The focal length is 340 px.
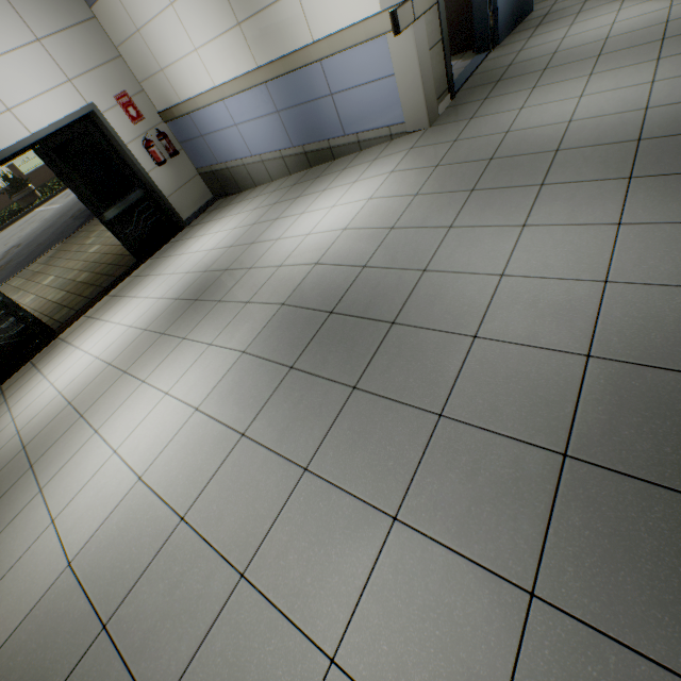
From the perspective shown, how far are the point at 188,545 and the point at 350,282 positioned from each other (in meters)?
1.89

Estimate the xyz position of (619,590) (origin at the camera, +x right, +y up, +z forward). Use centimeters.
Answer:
(85, -76, 103)

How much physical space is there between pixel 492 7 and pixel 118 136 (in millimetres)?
6080

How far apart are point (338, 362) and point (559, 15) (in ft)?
21.6

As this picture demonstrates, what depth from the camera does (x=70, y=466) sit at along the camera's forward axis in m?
2.54

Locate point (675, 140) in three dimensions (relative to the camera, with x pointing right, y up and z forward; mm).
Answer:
(2231, 1330, 2270)

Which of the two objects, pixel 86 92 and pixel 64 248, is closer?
pixel 86 92

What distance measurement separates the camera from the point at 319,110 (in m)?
4.58

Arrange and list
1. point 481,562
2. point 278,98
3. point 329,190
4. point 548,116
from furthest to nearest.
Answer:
point 278,98 > point 329,190 > point 548,116 > point 481,562

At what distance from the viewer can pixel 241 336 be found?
2676mm

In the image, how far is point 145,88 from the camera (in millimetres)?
5941

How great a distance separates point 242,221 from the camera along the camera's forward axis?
16.8 feet

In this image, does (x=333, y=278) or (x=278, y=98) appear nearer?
(x=333, y=278)

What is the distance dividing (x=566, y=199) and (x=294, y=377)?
2.16 metres

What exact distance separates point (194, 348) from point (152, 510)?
138cm

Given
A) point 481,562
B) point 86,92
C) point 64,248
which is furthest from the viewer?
point 64,248

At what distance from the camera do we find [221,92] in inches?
201

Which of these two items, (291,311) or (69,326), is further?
(69,326)

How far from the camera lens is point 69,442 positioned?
2.82 meters

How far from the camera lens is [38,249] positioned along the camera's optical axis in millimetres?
11195

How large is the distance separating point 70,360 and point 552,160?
566cm

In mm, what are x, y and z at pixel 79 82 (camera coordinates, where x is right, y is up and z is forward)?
(-4049, 3999, 5277)

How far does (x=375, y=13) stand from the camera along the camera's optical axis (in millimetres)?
3467
